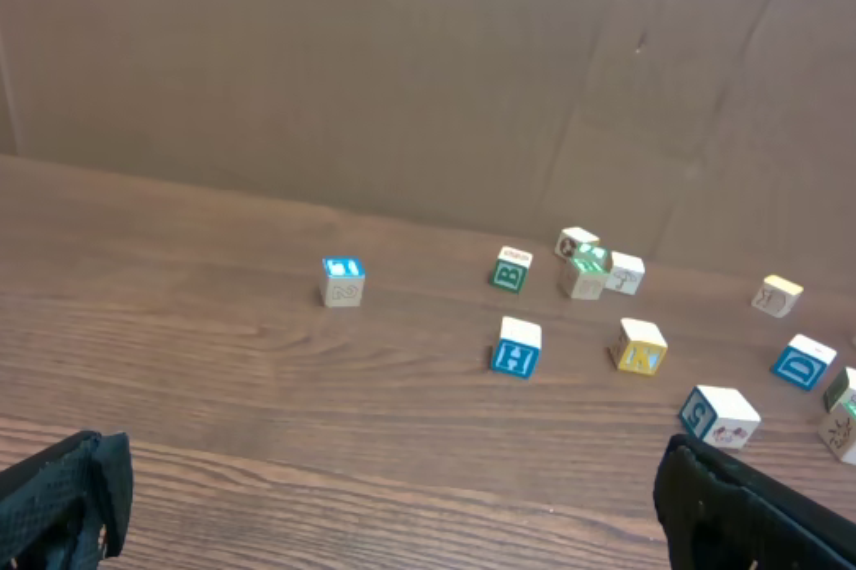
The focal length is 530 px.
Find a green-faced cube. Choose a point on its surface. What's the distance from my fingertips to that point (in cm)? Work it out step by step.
Where the fingertips would meet: pixel (368, 464), depth ~ 9.5 cm
Green-faced cube: pixel (514, 259), depth ~ 50.1 cm
Ahead = object depth - fingertip depth = 50.1 - 9.5 = 40.6 cm
Right of the fingertips ~ 13.4 cm
Down from the fingertips ~ -5.0 cm
Total distance = sqrt(ahead**2 + right**2 + down**2) = sqrt(40.6**2 + 13.4**2 + (-5.0)**2) = 43.0 cm
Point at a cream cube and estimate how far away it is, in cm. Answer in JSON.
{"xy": [776, 297], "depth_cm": 54.0}
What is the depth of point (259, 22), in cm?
56.1
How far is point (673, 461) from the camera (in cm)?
8.4
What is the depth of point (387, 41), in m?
0.550
